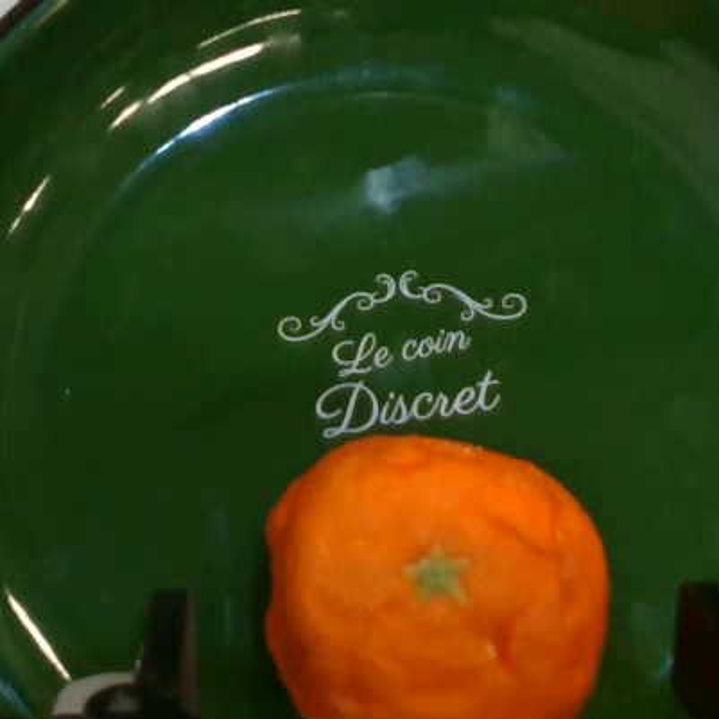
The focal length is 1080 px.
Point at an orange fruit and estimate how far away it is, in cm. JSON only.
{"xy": [438, 614], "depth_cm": 18.3}
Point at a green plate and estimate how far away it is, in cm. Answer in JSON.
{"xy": [187, 246], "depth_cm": 24.5}
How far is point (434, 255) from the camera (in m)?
0.242
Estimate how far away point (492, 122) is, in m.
0.247
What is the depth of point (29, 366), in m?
0.238
